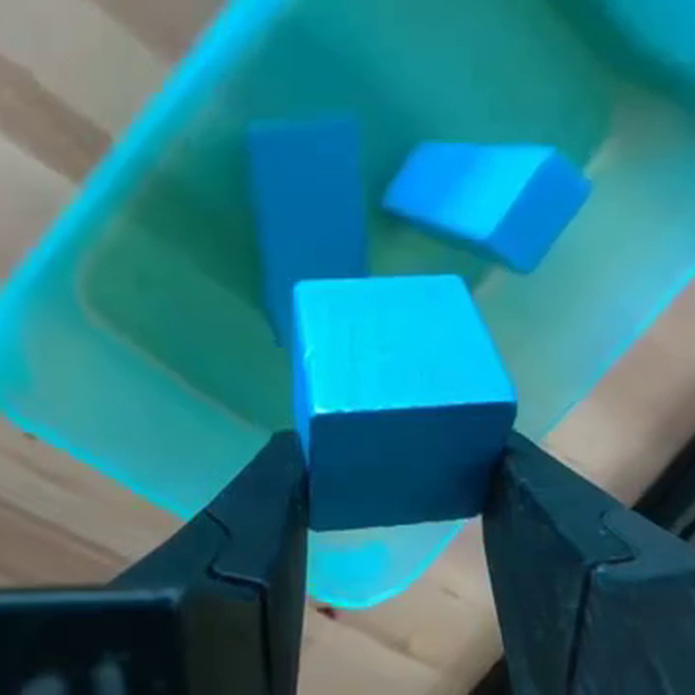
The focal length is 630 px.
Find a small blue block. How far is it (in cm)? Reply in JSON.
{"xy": [309, 203], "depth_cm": 17.0}
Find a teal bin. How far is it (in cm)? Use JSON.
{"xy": [674, 87], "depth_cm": 19.8}
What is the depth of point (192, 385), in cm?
21.4
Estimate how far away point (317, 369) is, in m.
0.09
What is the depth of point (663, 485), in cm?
27.4
